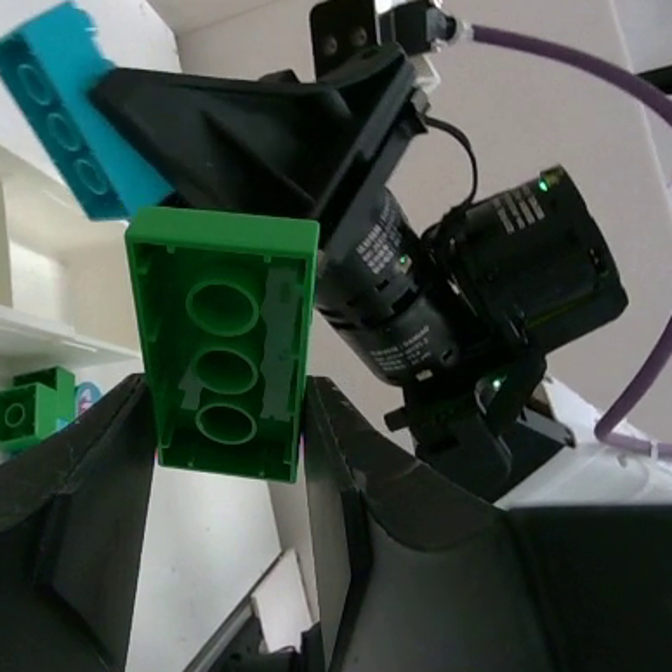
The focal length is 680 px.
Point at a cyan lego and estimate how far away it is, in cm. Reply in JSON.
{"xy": [47, 61], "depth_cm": 19.1}
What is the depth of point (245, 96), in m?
0.229
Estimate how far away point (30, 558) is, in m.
0.065
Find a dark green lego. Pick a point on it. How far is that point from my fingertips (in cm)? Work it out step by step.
Where the fingertips would meet: at (239, 389), depth ≈ 14.9 cm
Dark green lego: at (221, 280), depth ≈ 11.7 cm
Forward = object depth - fingertip depth = 11.7 - 14.9 = -3.2 cm
Right of the fingertips ≈ -0.2 cm
Down from the fingertips ≈ -2.2 cm
Distance = √(forward² + right² + down²) = √((-3.2)² + (-0.2)² + (-2.2)²) = 3.9 cm
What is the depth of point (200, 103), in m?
0.219
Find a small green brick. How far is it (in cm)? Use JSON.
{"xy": [21, 410], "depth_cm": 37.8}
